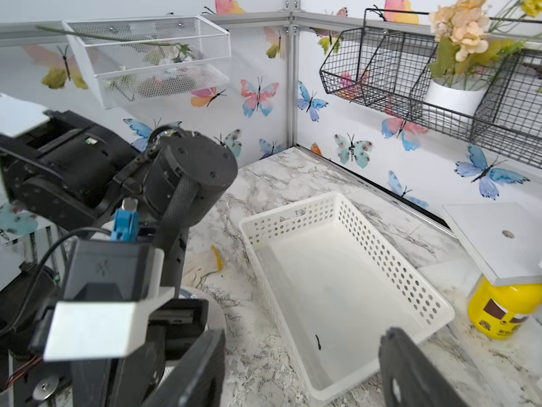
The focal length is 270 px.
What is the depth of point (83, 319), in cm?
10.6
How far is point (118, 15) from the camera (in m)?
0.577
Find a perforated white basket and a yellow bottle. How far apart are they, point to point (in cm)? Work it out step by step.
Perforated white basket: at (341, 287), depth ≈ 53.3 cm
Yellow bottle: at (502, 307), depth ≈ 40.8 cm
Offset across the image ≈ 22.3 cm
Depth offset = 53.3 − 40.8 = 12.5 cm
Distance = √(offset across the image² + depth offset²) = √(22.3² + 12.5²) = 25.6 cm
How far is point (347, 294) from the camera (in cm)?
52.1
